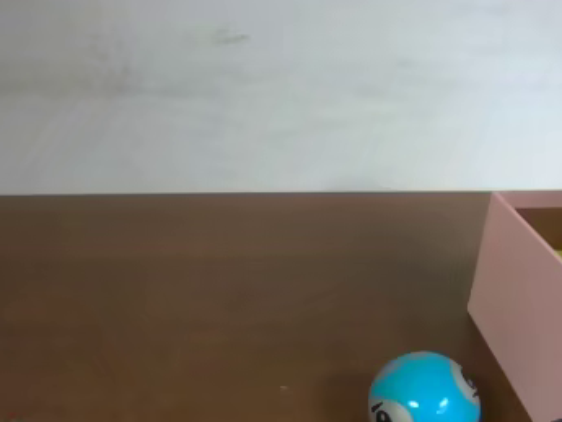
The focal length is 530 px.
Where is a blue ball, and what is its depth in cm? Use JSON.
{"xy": [425, 406], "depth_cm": 26.4}
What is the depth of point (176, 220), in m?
0.554
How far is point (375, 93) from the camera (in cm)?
57.5
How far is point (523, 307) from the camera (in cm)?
32.6
